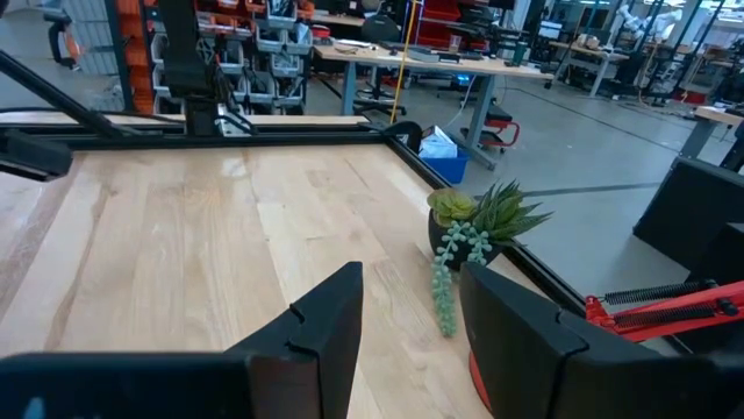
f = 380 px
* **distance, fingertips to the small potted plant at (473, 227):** 33 cm
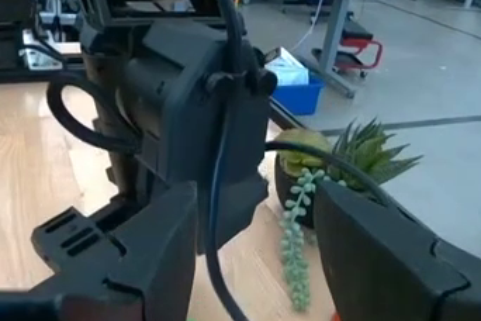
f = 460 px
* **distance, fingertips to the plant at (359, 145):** 34 cm
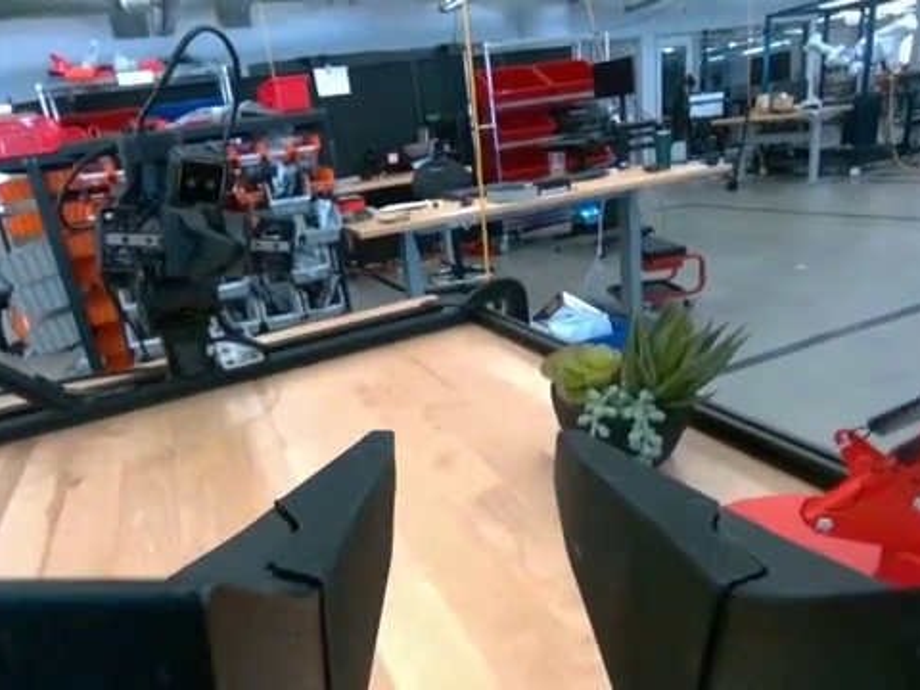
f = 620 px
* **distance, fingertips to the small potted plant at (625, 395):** 33 cm
